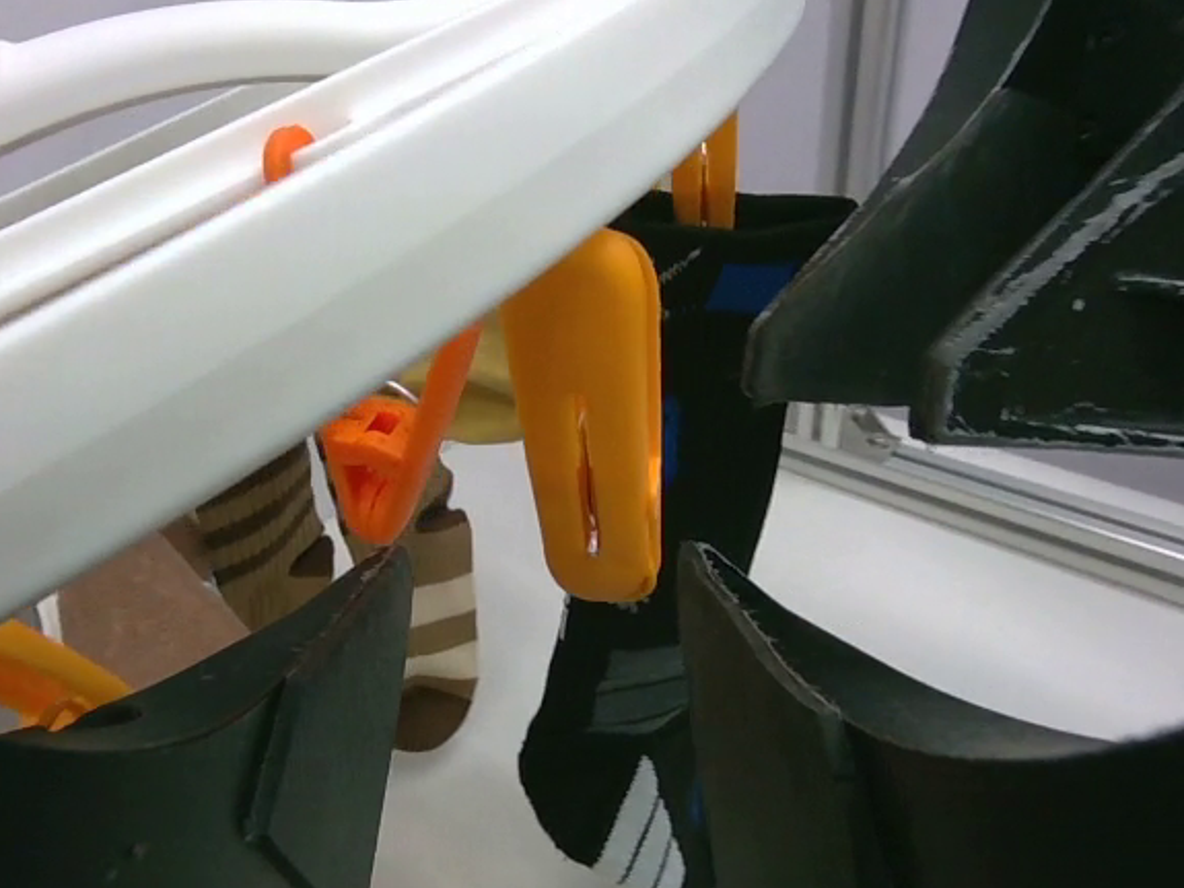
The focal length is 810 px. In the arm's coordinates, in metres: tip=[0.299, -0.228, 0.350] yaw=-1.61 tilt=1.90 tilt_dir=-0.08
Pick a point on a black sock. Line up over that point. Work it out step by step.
Black sock: pixel (610, 779)
Going straight down, the gripper lands: below the picture
Gap right in the picture ≈ 0.006 m
Gap up in the picture ≈ 0.075 m
Picture right, in the arm's axes = (cos(yaw), sin(yaw)) = (cos(-1.61), sin(-1.61)) = (-0.039, -0.999)
Picture up, in the arm's axes = (-sin(yaw), cos(yaw)) = (0.999, -0.039)
Move = gap right × picture right + gap up × picture up = 0.006 × (-0.039, -0.999) + 0.075 × (0.999, -0.039) = (0.075, -0.009) m
Goal = tip + move = (0.299, -0.228) + (0.075, -0.009) = (0.374, -0.237) m
Distance to move = √(0.075² + (-0.009)²) = 0.076 m
Lined up already (within 0.02 m)? 0.076 ≥ 0.02, so no
